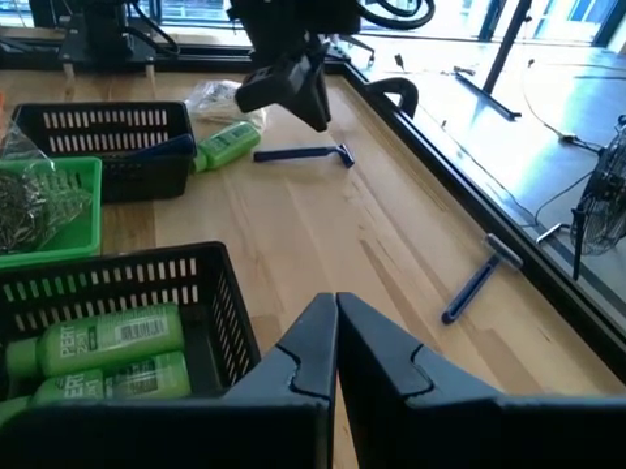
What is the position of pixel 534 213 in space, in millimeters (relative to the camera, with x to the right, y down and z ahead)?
(1069, -105, 2061)

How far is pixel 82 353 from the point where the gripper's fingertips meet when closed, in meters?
0.199

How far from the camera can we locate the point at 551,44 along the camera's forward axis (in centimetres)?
420.5

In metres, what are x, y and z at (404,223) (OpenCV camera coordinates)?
(0.092, -0.011, 0.427)

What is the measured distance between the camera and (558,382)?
0.309 m

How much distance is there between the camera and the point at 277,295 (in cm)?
33.1

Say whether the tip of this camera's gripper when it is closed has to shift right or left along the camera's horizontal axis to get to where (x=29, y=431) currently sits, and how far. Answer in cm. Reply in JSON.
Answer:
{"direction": "left", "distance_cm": 3.0}

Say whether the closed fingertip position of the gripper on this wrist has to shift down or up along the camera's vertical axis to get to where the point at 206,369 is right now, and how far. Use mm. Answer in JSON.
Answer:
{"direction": "down", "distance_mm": 70}

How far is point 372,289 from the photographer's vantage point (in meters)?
0.352

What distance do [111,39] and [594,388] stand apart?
682 millimetres

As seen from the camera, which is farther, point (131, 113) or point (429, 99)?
point (429, 99)

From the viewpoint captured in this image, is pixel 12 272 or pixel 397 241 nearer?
pixel 12 272

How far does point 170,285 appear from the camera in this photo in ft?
0.938

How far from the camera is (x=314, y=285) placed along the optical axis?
0.345 metres

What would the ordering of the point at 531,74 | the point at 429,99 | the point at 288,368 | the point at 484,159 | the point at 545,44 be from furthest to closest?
the point at 545,44 > the point at 531,74 > the point at 429,99 > the point at 484,159 > the point at 288,368

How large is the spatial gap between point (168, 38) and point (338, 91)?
0.911 feet

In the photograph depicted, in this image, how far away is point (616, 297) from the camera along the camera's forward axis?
1.689m

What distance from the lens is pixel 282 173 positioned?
462 millimetres

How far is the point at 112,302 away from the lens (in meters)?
0.278

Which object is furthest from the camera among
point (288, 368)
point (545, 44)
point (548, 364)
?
point (545, 44)

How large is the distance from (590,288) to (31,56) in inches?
75.87

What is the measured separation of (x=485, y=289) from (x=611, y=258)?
74.75 inches

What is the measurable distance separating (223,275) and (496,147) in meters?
2.641

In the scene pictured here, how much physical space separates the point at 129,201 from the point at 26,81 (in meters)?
0.308

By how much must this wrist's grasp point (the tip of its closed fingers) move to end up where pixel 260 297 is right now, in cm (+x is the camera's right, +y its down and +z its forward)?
(-4.8, 3.1, 21.8)

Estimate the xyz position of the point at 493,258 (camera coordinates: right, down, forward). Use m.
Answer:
(0.167, 0.022, 0.395)

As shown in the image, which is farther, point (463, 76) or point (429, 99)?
point (463, 76)
